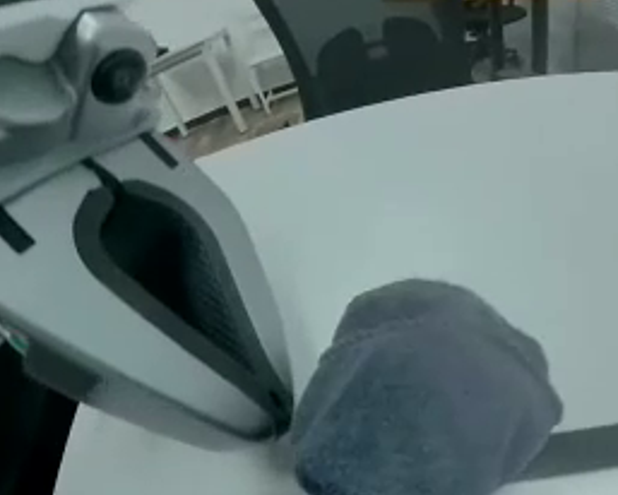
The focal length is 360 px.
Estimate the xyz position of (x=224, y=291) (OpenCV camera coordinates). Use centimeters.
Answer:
(-2.8, 1.4, 12.3)

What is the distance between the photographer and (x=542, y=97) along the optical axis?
0.319 metres

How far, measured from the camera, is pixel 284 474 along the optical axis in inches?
5.35

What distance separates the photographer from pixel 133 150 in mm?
130

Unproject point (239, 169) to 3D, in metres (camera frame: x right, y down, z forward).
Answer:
(-0.071, -0.080, 0.386)

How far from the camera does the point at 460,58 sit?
2.949 ft

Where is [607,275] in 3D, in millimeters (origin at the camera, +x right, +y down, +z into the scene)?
(150, 7, 148)

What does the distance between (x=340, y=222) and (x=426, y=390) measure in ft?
0.578

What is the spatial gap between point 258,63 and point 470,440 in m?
3.356

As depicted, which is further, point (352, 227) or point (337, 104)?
point (337, 104)

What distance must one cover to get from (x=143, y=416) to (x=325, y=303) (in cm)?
12.1

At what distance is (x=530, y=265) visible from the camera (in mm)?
170

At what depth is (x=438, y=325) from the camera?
10.1 cm

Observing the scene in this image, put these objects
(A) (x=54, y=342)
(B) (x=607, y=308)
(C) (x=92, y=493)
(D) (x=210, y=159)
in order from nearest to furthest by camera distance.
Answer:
(A) (x=54, y=342)
(B) (x=607, y=308)
(C) (x=92, y=493)
(D) (x=210, y=159)

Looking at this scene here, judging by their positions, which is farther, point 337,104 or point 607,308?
point 337,104

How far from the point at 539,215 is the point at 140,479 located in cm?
27.1

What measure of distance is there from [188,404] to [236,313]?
0.036 meters

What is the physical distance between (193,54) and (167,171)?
328.5 centimetres

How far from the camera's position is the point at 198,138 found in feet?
10.665

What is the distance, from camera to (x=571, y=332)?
13.3 cm

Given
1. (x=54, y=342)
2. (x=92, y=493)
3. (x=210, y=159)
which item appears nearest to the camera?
(x=54, y=342)

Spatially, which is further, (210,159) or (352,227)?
(210,159)

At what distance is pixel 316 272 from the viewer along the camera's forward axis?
0.222 m
